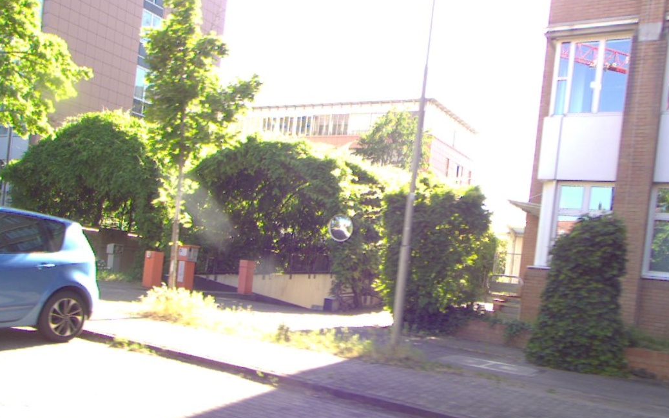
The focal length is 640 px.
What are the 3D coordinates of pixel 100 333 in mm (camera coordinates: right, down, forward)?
(-3237, 1652, 8689)

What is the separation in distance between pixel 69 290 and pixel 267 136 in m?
12.7

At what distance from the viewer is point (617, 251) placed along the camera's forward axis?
1023 centimetres

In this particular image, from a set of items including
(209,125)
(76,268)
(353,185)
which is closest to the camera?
(76,268)

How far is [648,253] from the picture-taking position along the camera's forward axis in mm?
15061

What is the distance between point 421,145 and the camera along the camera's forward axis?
9.20 metres

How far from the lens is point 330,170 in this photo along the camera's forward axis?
20.2 m

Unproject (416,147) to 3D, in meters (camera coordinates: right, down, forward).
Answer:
(1.17, -0.83, 9.19)

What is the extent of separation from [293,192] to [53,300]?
14.7 m

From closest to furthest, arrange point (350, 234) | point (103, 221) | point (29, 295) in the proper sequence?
point (29, 295)
point (350, 234)
point (103, 221)

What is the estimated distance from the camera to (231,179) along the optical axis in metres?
24.0

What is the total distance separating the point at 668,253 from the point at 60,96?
16.1m

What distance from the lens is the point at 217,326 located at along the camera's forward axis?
34.5 feet

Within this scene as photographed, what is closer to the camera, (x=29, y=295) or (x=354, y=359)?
(x=29, y=295)

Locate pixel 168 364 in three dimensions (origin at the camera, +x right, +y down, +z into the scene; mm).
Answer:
(-1994, 1795, 7502)

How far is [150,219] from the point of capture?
23.0m

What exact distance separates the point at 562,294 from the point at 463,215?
3712 millimetres

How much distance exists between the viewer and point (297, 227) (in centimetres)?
2870

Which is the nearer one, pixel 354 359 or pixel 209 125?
pixel 354 359

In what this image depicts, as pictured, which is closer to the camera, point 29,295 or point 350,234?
point 29,295

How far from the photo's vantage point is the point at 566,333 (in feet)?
33.1

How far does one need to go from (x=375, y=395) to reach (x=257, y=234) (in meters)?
22.0

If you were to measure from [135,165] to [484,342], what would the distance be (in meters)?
15.5
